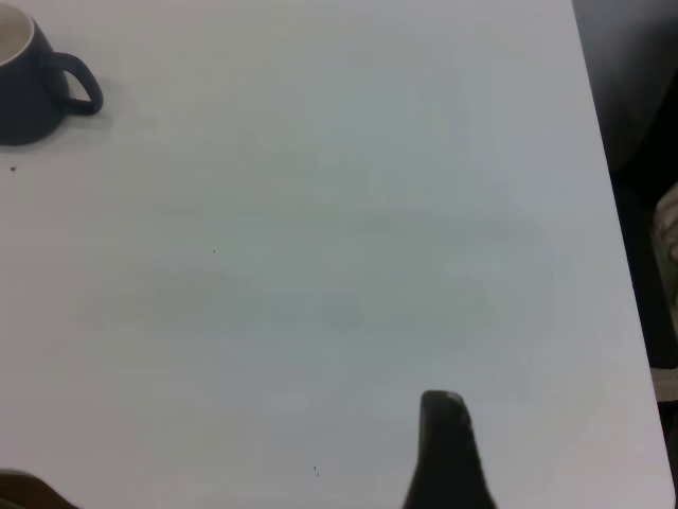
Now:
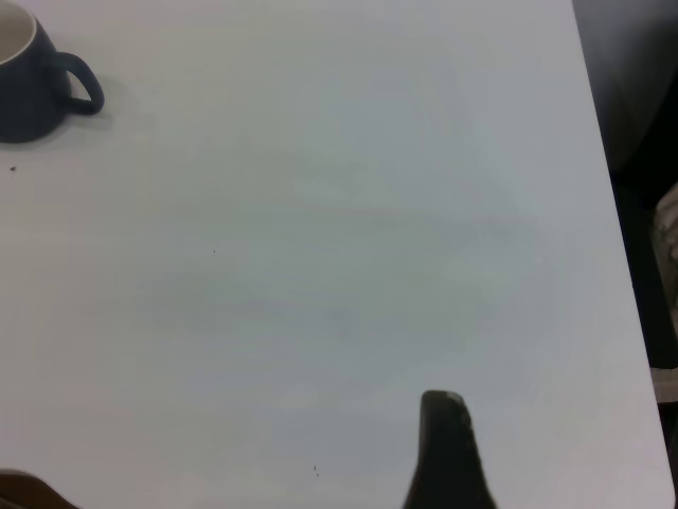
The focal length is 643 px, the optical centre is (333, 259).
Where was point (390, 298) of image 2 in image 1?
[389, 298]
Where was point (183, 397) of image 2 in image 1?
[182, 397]
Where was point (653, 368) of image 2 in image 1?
[653, 367]
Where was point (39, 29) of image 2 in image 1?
[37, 30]
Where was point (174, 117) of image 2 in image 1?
[173, 117]
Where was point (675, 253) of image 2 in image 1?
[674, 253]
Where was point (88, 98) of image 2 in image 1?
[87, 98]
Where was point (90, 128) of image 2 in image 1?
[89, 129]
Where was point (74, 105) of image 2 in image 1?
[73, 106]
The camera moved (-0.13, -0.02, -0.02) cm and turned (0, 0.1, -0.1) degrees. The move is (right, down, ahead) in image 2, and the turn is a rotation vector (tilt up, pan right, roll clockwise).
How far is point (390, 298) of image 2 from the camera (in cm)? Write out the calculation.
Match in image 1: (389, 298)
Lens distortion: small
Without the rotation = (389, 298) rotated by (0, -0.1, 0.1) degrees = (388, 298)
Shift in x = 388 - 390 = -2 px, too small to triangulate
Depth: about 51.2 cm
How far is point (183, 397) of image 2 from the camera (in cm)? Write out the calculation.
Match in image 1: (182, 397)
Lens distortion: small
Without the rotation = (182, 397) rotated by (0, -0.1, 0.1) degrees = (181, 397)
Shift in x = 181 - 183 = -2 px, too small to triangulate
Depth: about 46.2 cm
